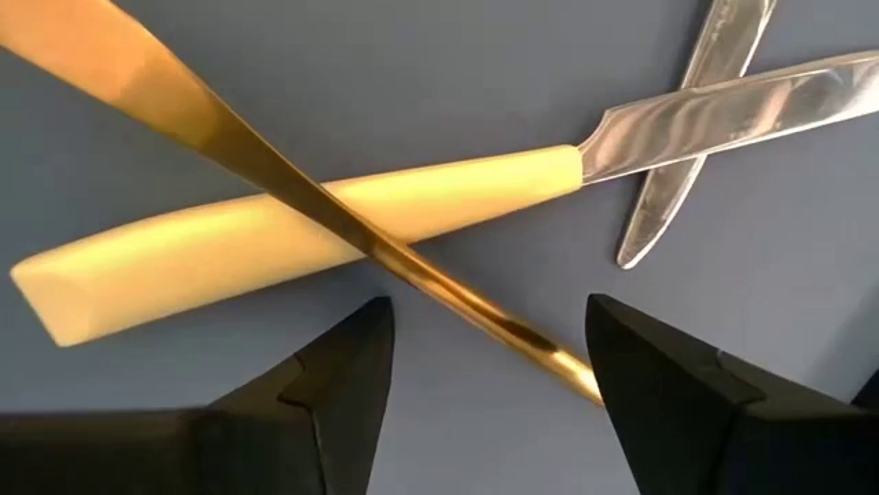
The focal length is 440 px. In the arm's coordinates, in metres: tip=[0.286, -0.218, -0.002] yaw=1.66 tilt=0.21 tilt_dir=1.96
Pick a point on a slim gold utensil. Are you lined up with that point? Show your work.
Slim gold utensil: at (411, 275)
Going straight down, the gripper lands at: (484, 323)
Gap right in the picture ≈ -0.019 m
Gap up in the picture ≈ 0.015 m
Picture right, in the arm's axes = (cos(yaw), sin(yaw)) = (cos(1.66), sin(1.66)) = (-0.089, 0.996)
Picture up, in the arm's axes = (-sin(yaw), cos(yaw)) = (-0.996, -0.089)
Move = gap right · picture right + gap up · picture up = -0.019 · (-0.089, 0.996) + 0.015 · (-0.996, -0.089) = (-0.013, -0.020) m
New position = tip + move = (0.286, -0.218) + (-0.013, -0.020) = (0.273, -0.238) m
Length of the move = √((-0.013)² + (-0.020)²) = 0.024 m
Lined up (within 0.02 m)? 0.024 ≥ 0.02, so no
